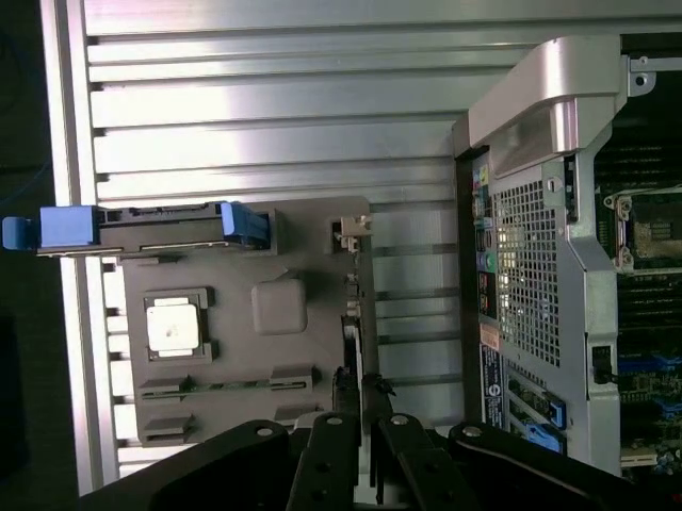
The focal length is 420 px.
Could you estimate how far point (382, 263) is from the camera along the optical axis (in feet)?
1.249

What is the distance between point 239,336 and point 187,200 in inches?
5.12

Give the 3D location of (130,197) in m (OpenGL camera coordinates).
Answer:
(-0.188, 0.057, -0.375)

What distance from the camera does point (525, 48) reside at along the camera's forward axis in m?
0.375

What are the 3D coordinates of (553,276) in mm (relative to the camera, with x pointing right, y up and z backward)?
(124, -9, -243)

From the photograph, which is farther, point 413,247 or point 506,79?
point 413,247

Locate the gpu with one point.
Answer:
(357, 351)

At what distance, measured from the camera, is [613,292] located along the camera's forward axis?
0.698ft

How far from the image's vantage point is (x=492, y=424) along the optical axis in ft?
1.210

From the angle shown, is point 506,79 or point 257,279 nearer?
point 506,79

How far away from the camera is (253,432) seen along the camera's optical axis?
0.099 m

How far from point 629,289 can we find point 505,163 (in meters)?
0.177

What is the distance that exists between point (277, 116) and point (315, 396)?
9.95 inches

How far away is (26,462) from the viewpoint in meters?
1.226

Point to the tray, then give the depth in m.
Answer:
(289, 351), 0.375 m

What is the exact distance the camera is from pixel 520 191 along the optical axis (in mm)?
278

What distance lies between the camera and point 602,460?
216mm

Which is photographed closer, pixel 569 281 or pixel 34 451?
pixel 569 281

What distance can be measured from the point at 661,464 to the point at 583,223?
288 mm
